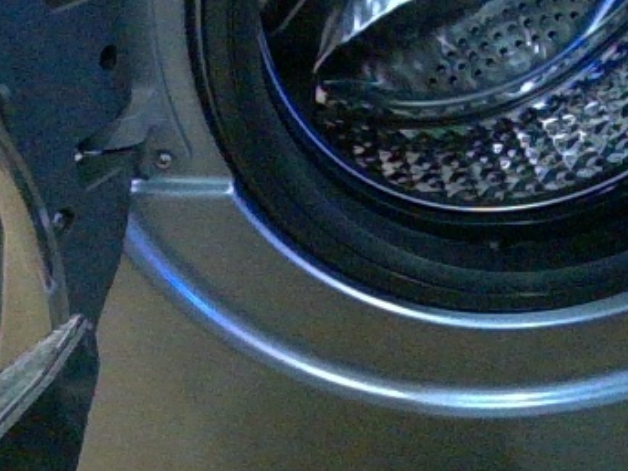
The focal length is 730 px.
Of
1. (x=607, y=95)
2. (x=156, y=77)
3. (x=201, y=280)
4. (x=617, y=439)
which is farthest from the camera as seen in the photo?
(x=607, y=95)

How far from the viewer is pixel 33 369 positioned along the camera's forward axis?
87mm

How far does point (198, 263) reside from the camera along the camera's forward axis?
0.429 metres

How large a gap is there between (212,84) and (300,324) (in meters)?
0.168

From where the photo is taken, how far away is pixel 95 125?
32.0cm

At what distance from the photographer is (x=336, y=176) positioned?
0.472 m

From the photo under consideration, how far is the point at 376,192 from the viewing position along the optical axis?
0.500 metres

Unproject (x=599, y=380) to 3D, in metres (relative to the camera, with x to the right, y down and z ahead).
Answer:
(0.196, 0.099, 0.500)

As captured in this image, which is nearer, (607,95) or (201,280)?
(201,280)

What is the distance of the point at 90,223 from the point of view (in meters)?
0.338

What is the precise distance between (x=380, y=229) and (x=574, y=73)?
458 mm

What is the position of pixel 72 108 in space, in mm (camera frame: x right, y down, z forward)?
(-101, -53, 301)

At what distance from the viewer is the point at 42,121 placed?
28.6cm

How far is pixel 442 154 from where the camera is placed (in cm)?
71.8

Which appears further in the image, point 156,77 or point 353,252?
point 353,252

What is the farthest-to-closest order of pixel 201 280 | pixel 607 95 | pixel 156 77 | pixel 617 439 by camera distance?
pixel 607 95
pixel 617 439
pixel 201 280
pixel 156 77

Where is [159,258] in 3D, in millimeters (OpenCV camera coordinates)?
(-89, 13, 420)

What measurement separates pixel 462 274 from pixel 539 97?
40.7 cm

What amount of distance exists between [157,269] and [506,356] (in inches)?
9.24

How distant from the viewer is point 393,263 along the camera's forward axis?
45.5 cm

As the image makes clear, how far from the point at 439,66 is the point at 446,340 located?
443 mm

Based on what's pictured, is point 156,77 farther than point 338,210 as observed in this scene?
No

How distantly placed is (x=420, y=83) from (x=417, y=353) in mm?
437
